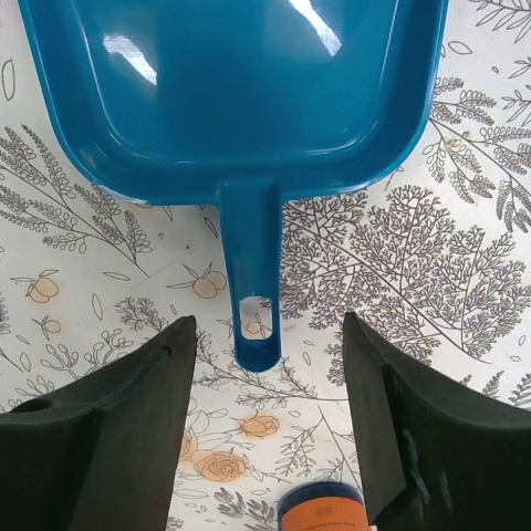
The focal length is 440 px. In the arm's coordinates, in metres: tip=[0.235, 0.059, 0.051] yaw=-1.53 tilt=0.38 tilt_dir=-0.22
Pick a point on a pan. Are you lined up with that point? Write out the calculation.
Pan: at (245, 107)
Where the gripper would land: (265, 299)
Error right in the image ≈ -0.004 m
Error up in the image ≈ 0.065 m
Image right, in the arm's axes = (cos(yaw), sin(yaw)) = (cos(-1.53), sin(-1.53)) = (0.041, -0.999)
Image up, in the arm's axes = (-sin(yaw), cos(yaw)) = (0.999, 0.041)
Move = error right * image right + error up * image up = -0.004 * (0.041, -0.999) + 0.065 * (0.999, 0.041) = (0.065, 0.007) m
Goal = tip + move = (0.235, 0.059) + (0.065, 0.007) = (0.300, 0.066) m
Distance to move = sqrt(0.065^2 + 0.007^2) = 0.065 m
Lined up (within 0.02 m)? 0.065 >= 0.02, so no
